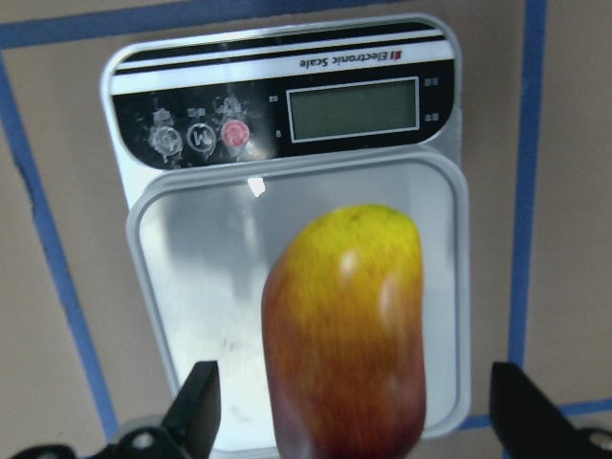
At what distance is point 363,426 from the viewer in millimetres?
144

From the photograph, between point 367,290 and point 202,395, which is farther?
point 367,290

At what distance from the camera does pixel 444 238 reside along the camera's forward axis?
20.6cm

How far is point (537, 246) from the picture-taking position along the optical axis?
0.763 feet

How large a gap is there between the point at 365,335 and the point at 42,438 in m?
0.23

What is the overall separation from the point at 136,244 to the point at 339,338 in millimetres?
109

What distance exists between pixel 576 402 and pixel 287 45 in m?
0.26

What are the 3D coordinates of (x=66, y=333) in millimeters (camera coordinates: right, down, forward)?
(-134, 57, 241)

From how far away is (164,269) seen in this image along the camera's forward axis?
206mm

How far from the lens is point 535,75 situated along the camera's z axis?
0.668 ft

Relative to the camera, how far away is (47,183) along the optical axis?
8.35 inches

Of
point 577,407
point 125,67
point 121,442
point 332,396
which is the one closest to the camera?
point 121,442

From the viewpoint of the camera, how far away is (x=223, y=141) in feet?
0.64

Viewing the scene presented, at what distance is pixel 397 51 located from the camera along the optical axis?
0.610 ft

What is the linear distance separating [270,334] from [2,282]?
162 mm

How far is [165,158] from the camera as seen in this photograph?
0.20 metres

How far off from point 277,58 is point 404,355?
0.13 metres

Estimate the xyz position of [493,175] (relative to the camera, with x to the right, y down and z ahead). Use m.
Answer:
(0.088, -0.026, 0.219)

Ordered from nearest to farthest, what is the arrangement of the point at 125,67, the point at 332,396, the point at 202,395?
the point at 202,395 < the point at 332,396 < the point at 125,67

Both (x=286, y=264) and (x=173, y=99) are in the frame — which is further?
(x=173, y=99)

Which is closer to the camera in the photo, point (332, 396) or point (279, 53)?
point (332, 396)

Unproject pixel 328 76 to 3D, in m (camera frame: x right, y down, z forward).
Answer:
(0.006, -0.063, 0.187)

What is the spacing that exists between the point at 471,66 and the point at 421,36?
3.2cm
